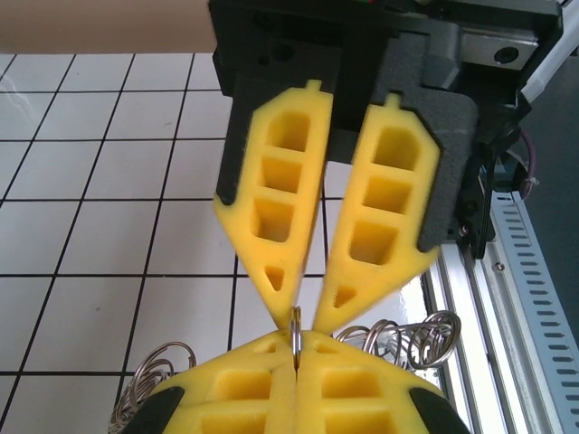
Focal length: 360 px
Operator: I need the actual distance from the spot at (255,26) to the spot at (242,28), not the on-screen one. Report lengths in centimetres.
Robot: 0.4 cm
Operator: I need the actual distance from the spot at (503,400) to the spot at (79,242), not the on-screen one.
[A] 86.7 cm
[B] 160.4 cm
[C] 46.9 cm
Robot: C
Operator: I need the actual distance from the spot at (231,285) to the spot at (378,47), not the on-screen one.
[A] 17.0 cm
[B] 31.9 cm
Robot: B
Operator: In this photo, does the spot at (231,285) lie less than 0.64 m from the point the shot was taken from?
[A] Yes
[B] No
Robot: A
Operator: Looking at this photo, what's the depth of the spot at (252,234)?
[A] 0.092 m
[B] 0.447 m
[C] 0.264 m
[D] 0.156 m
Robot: A
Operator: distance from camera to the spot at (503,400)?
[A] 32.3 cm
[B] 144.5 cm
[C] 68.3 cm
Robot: A
